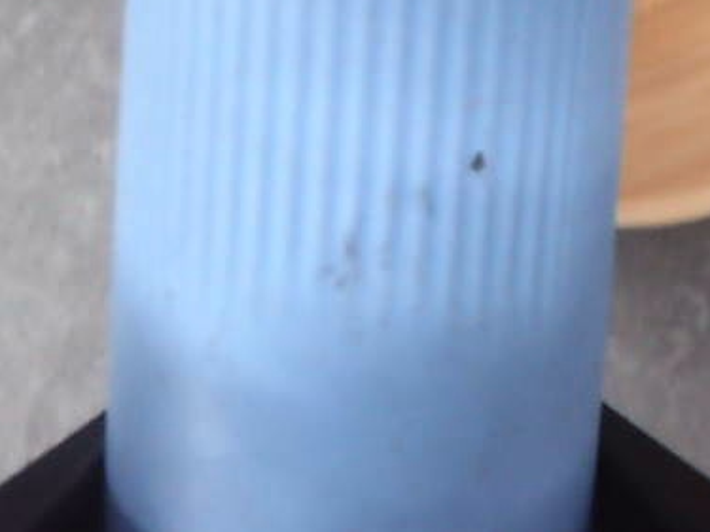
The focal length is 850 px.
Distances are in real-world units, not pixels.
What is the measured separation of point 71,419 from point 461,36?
0.926 ft

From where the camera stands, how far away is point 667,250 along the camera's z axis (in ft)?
0.838

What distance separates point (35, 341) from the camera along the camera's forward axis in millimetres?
339

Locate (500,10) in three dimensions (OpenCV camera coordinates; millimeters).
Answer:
(14, -25, 84)

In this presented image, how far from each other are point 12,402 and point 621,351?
0.230 m

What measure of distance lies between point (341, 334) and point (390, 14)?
0.103ft

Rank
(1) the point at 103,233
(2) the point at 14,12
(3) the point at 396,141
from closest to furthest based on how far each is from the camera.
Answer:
(3) the point at 396,141, (1) the point at 103,233, (2) the point at 14,12

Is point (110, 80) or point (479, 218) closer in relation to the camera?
point (479, 218)

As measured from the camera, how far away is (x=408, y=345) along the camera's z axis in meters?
0.083

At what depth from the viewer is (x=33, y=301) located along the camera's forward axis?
0.342 m

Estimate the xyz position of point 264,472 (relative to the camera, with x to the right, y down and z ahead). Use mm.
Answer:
(-9, 20, 85)

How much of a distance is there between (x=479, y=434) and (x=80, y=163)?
29.2 cm

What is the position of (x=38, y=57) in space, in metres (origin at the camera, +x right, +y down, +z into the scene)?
(-0.135, -0.089, 0.363)

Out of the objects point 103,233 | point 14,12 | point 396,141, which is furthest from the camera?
point 14,12

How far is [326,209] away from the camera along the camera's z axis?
0.083 m

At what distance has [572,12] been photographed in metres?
0.088

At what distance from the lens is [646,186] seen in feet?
0.829

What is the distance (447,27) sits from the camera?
8.2cm

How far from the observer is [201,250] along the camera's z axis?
0.088 meters

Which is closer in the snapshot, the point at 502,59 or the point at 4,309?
the point at 502,59

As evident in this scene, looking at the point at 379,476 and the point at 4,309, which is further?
the point at 4,309

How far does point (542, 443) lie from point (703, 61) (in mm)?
193
